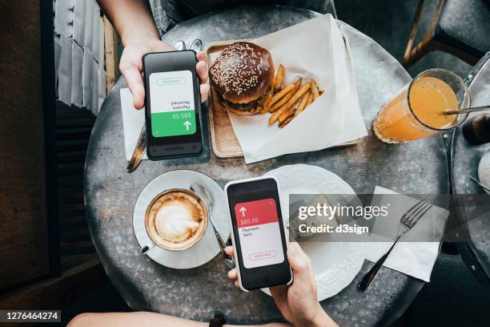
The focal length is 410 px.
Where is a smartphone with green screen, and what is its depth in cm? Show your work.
Position in the image: (172, 105)
Endpoints: (170, 51), (174, 157)
Size in the image = sqrt((174 - 170)^2 + (157 - 51)^2) = 106 px
True size: about 14.8 cm
Distance from the camera = focal length * true size / size in the image = 410 * 14.8 / 106 = 57.2 cm
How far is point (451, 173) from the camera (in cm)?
59.3
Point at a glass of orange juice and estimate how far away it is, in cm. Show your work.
Position in the image: (423, 107)
Endpoints: (375, 134), (465, 83)
Size in the image = sqrt((465 - 375)^2 + (134 - 83)^2) = 103 px
True size: about 14.4 cm
Distance from the camera = focal length * true size / size in the image = 410 * 14.4 / 103 = 57.3 cm
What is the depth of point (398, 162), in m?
0.607
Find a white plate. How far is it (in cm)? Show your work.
Position in the image: (321, 254)
Endpoints: (300, 164), (342, 288)
Size in the image = sqrt((342 - 300)^2 + (288 - 164)^2) = 131 px
True size: about 18.6 cm
Distance from the camera = focal length * true size / size in the image = 410 * 18.6 / 131 = 58.2 cm
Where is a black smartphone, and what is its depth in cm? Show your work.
Position in the image: (258, 233)
Endpoints: (250, 179), (266, 286)
Size in the image = sqrt((266 - 250)^2 + (286 - 179)^2) = 108 px
True size: about 14.0 cm
Distance from the camera = focal length * true size / size in the image = 410 * 14.0 / 108 = 53.1 cm
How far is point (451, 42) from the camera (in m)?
0.768
